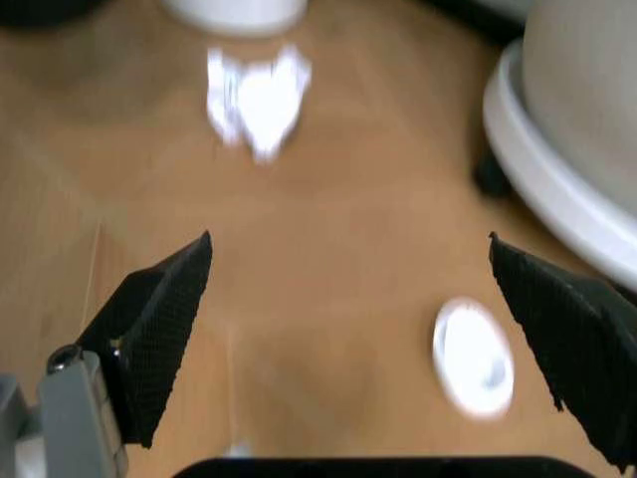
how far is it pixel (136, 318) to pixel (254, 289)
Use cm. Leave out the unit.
29.2

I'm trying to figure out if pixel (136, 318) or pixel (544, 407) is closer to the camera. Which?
pixel (136, 318)

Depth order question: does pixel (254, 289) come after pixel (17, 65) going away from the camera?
No.

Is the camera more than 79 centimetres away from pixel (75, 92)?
No.

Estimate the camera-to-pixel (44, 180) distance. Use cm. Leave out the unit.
38.8

